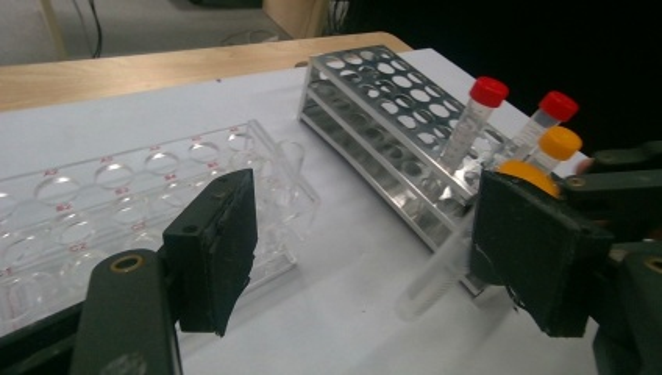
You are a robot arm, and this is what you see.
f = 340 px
### Tell me the distance between the red cap at <487, 92> and the orange cap at <559, 142>. Roughly is fine.
52 millimeters.

### Give the depth of the orange cap at <559, 142> relative to the camera. Roughly is fine.
202 millimeters.

### Measured side to side, is the red cap at <487, 92> larger than 30 millimeters?
No.

### Do you know how wide the orange cap at <559, 142> is? Roughly is fine.
20 millimeters.

### Camera-to-red cap at <487, 92> range? Roughly is fine.
208 millimeters.

